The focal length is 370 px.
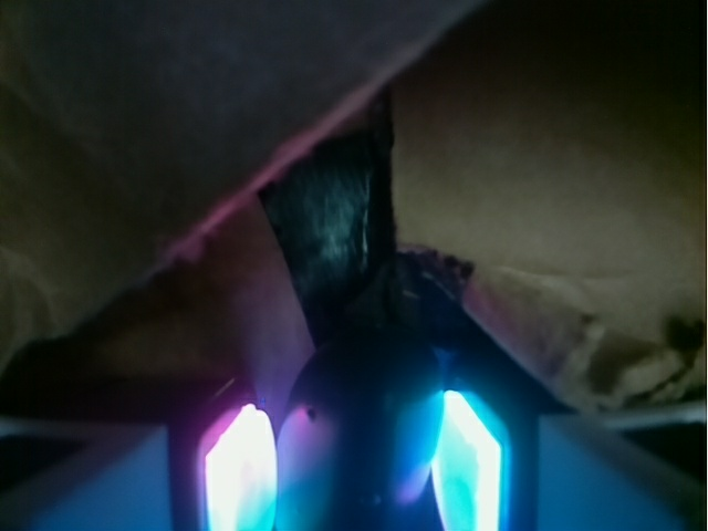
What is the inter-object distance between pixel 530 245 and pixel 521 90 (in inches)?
1.11

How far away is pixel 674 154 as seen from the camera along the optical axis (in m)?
0.057

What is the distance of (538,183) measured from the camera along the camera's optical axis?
6.2cm

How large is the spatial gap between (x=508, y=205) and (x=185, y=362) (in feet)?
0.230

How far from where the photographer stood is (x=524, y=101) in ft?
0.207

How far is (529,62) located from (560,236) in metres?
0.032

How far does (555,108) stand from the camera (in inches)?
2.43

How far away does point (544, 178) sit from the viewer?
0.203ft

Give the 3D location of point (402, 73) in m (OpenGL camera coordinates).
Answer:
(0.012, 0.038, -0.068)

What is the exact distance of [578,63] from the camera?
2.41 inches

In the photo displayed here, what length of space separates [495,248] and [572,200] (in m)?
0.015

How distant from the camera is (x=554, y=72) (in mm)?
62

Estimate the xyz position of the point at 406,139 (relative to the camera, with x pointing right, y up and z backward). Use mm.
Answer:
(13, 24, -68)

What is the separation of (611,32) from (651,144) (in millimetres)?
22

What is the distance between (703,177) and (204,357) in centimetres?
9.9

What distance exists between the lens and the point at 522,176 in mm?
63

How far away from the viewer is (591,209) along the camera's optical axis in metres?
0.060

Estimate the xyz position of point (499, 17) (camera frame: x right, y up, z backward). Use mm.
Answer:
(31, 48, -64)
